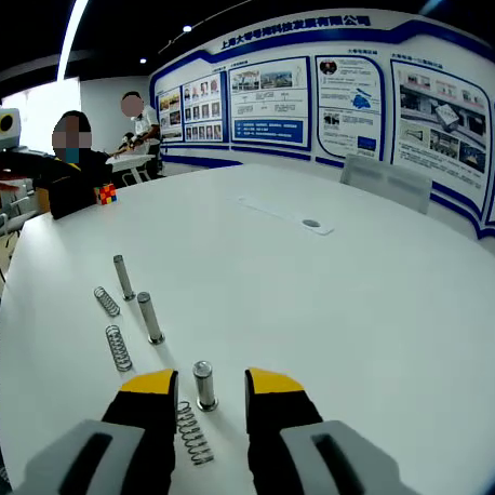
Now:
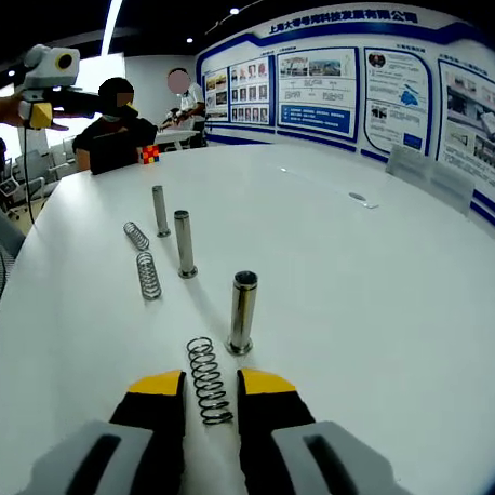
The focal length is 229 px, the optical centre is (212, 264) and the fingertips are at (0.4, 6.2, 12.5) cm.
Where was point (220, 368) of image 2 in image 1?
[199, 424]
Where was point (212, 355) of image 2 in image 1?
[191, 414]
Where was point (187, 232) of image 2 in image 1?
[150, 308]
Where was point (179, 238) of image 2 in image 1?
[144, 313]
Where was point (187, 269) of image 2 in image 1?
[155, 337]
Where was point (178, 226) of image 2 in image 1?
[142, 307]
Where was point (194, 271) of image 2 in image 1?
[161, 338]
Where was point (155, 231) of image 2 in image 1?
[121, 294]
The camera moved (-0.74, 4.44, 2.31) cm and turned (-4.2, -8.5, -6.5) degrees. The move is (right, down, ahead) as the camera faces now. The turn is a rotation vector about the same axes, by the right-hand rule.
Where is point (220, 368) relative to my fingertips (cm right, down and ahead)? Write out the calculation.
Same point in image 1: (199, 424)
Lens distortion: too large to triangulate
Estimated depth: about 12.6 cm
Right of the camera: about 0.5 cm
Down from the camera: about 6.2 cm
From the fingertips = (right, down, depth) - fingertips = (0.5, 6.2, 12.6) - (0.4, 6.2, 12.5) = (0.1, 0.0, 0.1) cm
Would closing now pinch that exact spot? yes
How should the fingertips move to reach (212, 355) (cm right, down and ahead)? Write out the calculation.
Same point in image 1: (191, 414)
Lens distortion: too large to triangulate
Estimated depth: about 13.5 cm
Right of the camera: about 0.0 cm
Down from the camera: about 5.7 cm
From the fingertips = (right, down, depth) - fingertips = (0.0, 5.7, 13.5) - (0.4, 6.2, 12.5) = (-0.4, -0.5, 1.0) cm
Would closing now pinch that exact spot? maybe
